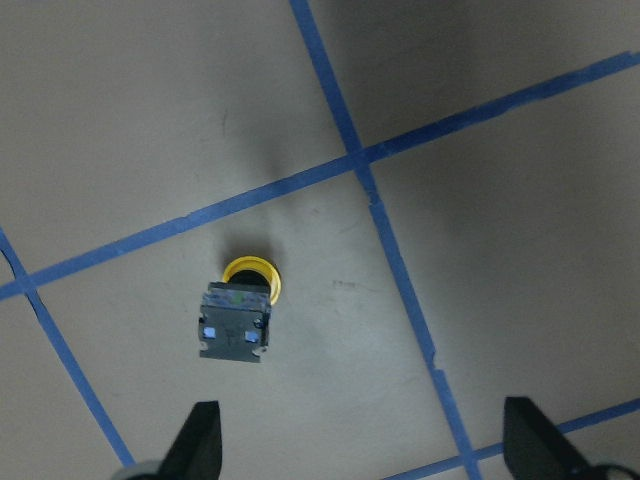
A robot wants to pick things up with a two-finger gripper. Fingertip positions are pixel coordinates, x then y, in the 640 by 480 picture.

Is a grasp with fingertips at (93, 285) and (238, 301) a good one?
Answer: No

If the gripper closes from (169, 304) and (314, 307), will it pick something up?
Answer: Yes

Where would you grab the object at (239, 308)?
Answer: [[190, 305], [292, 311]]

